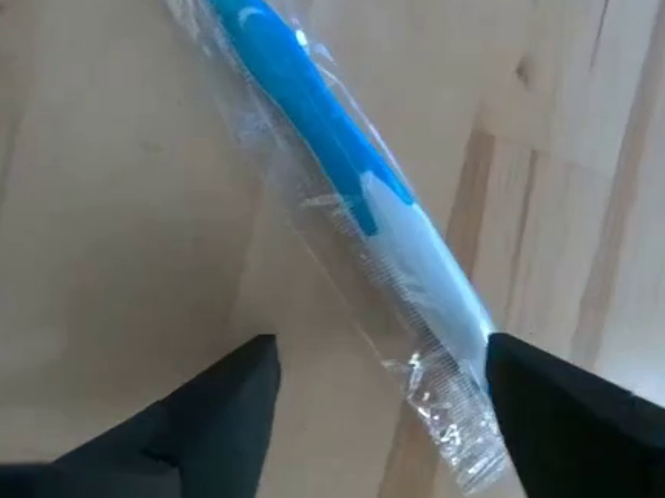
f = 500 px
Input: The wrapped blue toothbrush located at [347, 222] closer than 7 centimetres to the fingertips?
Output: yes
